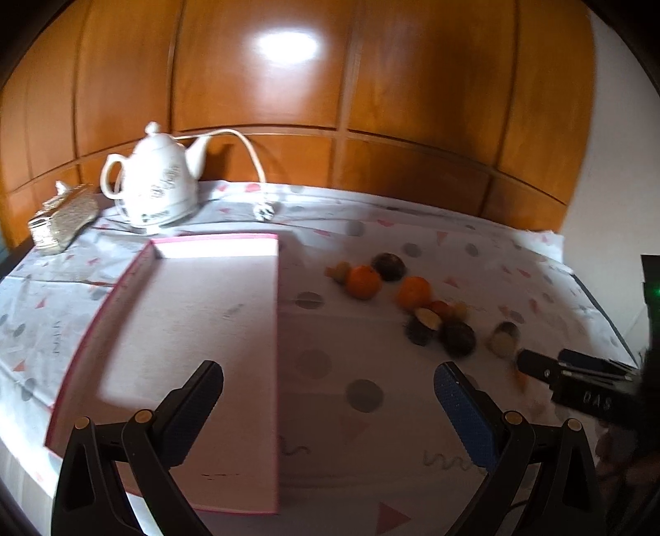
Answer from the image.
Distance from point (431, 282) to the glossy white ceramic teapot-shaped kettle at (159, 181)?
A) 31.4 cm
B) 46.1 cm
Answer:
B) 46.1 cm
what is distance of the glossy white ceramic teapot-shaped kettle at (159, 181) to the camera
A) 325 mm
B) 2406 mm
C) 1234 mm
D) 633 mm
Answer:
A) 325 mm
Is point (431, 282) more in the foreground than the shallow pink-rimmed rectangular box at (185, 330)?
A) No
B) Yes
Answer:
A) No
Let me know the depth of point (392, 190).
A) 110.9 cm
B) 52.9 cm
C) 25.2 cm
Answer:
B) 52.9 cm
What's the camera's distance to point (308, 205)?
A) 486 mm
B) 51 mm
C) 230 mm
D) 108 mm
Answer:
A) 486 mm
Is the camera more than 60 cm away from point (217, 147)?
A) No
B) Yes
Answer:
A) No
